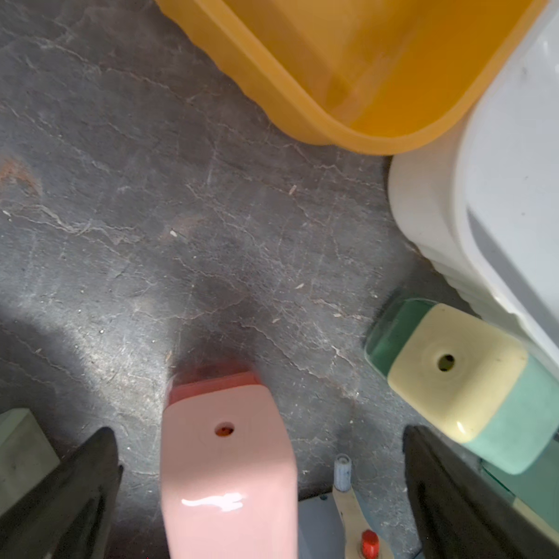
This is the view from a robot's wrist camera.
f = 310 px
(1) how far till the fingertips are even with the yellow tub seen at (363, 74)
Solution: Approximately 13.5 cm.
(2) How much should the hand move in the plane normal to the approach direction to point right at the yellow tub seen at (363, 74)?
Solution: 5.8 cm right, 10.1 cm up.
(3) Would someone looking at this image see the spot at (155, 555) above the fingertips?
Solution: No.
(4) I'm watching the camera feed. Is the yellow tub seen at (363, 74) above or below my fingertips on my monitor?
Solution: Above.
